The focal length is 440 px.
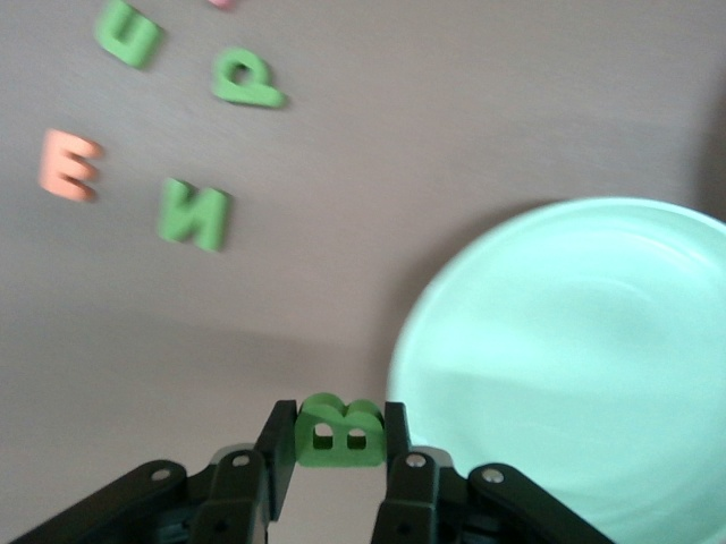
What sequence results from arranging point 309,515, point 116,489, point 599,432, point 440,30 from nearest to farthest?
point 116,489 < point 440,30 < point 599,432 < point 309,515

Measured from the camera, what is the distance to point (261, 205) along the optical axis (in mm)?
230

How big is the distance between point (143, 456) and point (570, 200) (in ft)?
0.92

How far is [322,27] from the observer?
21.2cm

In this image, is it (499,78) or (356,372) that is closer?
(499,78)

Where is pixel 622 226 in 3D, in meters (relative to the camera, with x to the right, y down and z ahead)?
(0.120, -0.024, 0.205)

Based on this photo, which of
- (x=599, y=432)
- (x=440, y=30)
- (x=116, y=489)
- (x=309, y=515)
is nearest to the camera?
(x=116, y=489)

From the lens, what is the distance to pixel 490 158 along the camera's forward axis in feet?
0.72

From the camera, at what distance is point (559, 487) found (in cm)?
24.4

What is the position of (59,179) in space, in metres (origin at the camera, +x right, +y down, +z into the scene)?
(-0.158, -0.050, 0.225)

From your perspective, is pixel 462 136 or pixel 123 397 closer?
pixel 462 136

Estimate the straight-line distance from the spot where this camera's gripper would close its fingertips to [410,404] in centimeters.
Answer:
6.9

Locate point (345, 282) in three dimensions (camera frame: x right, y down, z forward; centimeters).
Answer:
(-1.1, 0.3, 23.5)

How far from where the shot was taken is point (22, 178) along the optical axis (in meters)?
0.23

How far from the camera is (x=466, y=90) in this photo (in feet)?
0.70

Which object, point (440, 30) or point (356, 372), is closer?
point (440, 30)

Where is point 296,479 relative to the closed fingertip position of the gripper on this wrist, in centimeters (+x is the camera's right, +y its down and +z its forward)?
(-3.1, 5.8, 9.4)

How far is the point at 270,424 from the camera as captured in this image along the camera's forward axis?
0.14 metres

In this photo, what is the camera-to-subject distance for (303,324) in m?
0.24

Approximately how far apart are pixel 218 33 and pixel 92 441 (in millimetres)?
241

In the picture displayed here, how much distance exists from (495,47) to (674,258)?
0.14 m

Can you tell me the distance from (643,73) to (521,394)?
6.73 inches

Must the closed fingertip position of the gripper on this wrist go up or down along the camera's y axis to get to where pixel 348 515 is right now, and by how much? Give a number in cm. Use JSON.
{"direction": "down", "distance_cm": 8.0}

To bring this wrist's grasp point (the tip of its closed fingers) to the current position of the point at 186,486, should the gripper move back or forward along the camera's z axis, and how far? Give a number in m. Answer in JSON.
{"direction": "back", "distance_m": 0.053}

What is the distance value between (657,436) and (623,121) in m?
0.17

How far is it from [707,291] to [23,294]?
36.2 cm

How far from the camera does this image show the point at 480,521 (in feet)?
0.34
